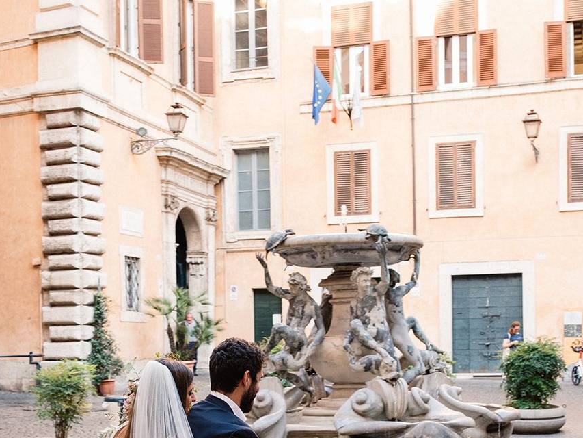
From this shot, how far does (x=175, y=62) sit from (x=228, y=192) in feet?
10.8

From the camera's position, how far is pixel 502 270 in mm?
20369

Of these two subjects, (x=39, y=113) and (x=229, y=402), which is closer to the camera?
(x=229, y=402)

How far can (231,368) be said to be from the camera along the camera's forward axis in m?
3.11

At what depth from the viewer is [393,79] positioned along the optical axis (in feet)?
69.7

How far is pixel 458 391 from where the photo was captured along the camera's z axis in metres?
8.58

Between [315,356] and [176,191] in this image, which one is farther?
[176,191]

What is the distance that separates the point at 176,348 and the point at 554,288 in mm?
7711

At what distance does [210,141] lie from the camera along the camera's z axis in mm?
21859

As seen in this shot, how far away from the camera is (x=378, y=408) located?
25.3 ft

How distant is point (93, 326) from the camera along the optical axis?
15.9 metres

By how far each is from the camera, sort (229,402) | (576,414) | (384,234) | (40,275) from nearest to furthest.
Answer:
1. (229,402)
2. (384,234)
3. (576,414)
4. (40,275)

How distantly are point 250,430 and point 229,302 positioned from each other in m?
19.0

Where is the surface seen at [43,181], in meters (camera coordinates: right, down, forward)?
(-3.98, -0.60, 15.94)

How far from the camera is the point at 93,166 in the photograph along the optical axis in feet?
53.5

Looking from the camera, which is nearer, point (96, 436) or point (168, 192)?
point (96, 436)

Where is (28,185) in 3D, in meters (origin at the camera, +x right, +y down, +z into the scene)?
(-4.28, -0.55, 16.13)

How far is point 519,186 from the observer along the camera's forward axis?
803 inches

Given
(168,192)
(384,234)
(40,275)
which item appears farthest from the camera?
(168,192)

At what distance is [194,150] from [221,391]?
17774 mm

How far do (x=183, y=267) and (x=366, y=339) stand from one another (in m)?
13.5

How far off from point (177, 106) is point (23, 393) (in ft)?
19.2

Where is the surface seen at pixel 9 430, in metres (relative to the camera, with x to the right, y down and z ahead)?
(-3.21, 2.40, 11.29)
